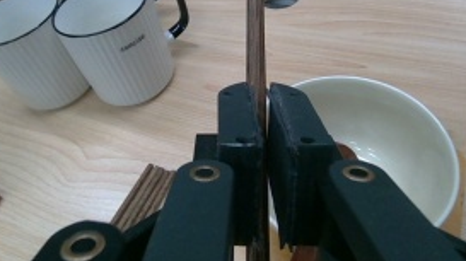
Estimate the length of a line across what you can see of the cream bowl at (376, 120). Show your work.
Real span ≈ 10.3 cm
Opposite edges: (324, 76), (459, 190)
Span in pixels = √((459 − 324)² + (190 − 76)²) = 177 px
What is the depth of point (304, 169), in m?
0.077
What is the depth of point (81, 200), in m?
0.305
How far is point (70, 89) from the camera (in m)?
0.369
